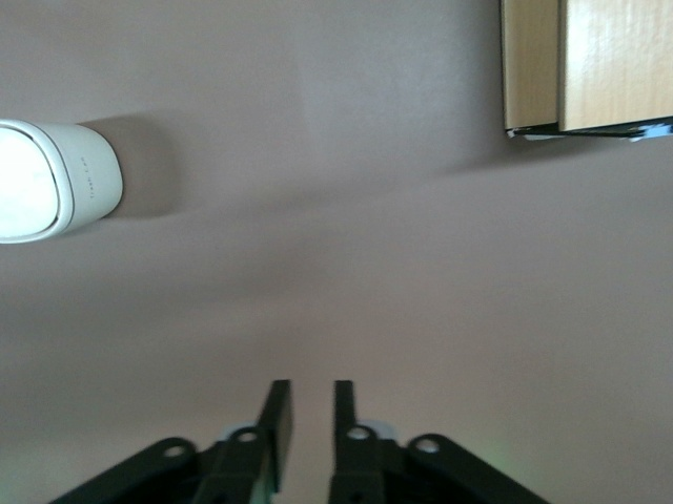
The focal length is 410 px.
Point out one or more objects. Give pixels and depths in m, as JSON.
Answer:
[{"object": "trash can", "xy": [48, 179], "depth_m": 0.421}]

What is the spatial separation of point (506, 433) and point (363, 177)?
47.8 cm

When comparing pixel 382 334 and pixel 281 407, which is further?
pixel 382 334

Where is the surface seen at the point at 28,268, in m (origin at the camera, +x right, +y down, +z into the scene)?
(-0.462, 0.023, 0.594)

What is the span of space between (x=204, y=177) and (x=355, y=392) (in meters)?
0.396

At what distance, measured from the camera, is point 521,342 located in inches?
24.11

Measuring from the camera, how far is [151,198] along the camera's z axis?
1.842 feet

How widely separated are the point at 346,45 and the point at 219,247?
0.319 meters

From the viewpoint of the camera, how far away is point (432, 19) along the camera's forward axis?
1.613 ft

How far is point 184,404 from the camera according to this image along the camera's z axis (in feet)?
2.147

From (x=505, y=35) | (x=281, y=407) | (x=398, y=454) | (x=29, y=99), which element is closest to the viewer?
(x=398, y=454)

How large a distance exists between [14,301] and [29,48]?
0.363m

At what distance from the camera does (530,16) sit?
0.464 meters

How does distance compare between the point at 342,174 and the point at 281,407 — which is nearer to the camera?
the point at 281,407

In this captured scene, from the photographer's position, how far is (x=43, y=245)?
583mm

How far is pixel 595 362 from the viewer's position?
62.0 cm

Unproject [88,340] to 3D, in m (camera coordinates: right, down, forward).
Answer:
(-0.393, 0.137, 0.626)

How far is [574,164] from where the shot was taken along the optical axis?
0.537 m
